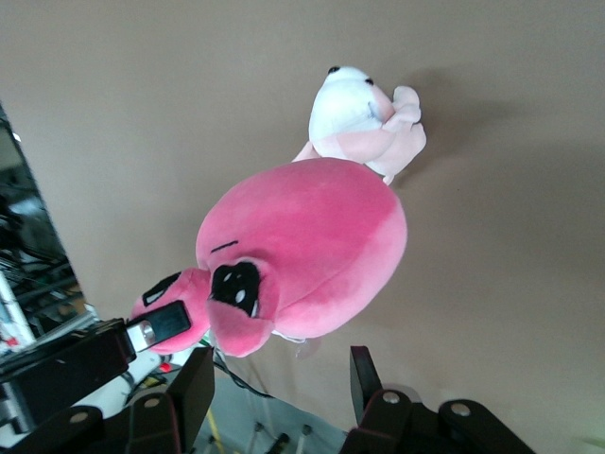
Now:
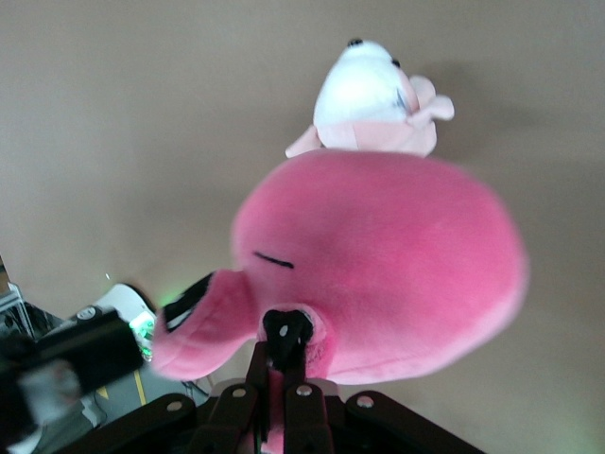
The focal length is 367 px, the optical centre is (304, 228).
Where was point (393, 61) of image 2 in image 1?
[367, 80]
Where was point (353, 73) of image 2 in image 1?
[332, 95]
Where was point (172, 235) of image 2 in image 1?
hidden
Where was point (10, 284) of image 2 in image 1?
[87, 305]
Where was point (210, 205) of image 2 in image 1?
hidden
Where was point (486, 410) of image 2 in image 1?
[513, 389]
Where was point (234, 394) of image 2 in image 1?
on the gripper
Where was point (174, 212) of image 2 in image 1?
hidden
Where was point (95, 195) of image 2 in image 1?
[149, 220]
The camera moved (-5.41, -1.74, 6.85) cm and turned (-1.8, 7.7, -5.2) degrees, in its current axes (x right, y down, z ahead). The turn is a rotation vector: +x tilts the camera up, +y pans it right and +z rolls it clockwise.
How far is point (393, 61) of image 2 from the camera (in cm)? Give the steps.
In image 1: (367, 80)
Lens distortion: small
Without the rotation = (367, 80) rotated by (1.8, -7.7, 5.2) degrees = (331, 73)
Parallax in x = 331 − 393 = -62 px
Pixels from centre = 331 − 304 = 27 px
Depth = (focal length × move right − pixels from centre × move ahead) / parallax = (367 × (-5.41) − 27 × 6.85) / (-62) = (-1985.47 − 184.95) / (-62) = -2170.42 / (-62) = 35.0 cm
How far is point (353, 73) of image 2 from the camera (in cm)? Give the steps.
In image 1: (332, 95)
Lens distortion: small
Without the rotation = (332, 95) rotated by (1.8, -7.7, 5.2) degrees = (295, 83)
Parallax in x = 295 − 353 = -58 px
Pixels from centre = 295 − 304 = -9 px
Depth = (focal length × move right − pixels from centre × move ahead) / parallax = (367 × (-5.41) − (-9) × 6.85) / (-58) = (-1985.47 − (-61.65)) / (-58) = -1923.82 / (-58) = 33.2 cm
